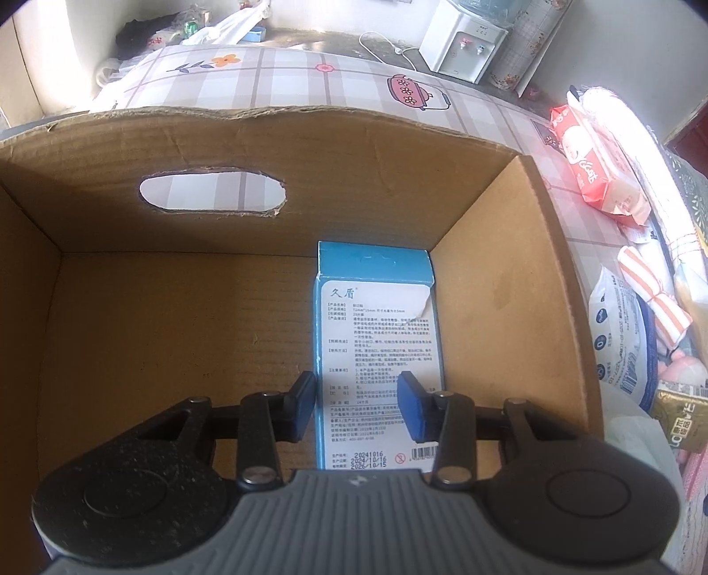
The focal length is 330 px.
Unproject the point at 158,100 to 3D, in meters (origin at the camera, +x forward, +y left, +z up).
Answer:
(0.250, 0.207, 0.210)

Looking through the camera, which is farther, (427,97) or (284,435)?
(427,97)

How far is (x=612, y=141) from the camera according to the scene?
0.330 m

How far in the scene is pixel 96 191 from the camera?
0.420ft

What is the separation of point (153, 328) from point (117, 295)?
0.037m

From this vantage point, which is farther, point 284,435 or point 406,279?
point 406,279

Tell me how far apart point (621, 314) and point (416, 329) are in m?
0.200

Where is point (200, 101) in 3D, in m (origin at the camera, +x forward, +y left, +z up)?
(0.256, 0.156, 0.198)

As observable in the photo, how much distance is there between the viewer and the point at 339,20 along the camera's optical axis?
1162mm

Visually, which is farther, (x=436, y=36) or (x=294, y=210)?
(x=436, y=36)

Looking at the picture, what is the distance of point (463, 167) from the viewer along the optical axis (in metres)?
0.136

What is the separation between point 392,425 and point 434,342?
0.053 m

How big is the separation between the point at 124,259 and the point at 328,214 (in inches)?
5.54

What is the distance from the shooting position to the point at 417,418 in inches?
4.16

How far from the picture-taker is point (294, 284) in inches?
7.91

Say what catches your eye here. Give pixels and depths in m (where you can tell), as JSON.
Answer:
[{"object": "water dispenser", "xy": [465, 49]}, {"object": "cardboard box", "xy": [509, 319], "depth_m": 0.131}]

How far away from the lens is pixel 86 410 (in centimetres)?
14.0

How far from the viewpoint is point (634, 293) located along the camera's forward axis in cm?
23.3
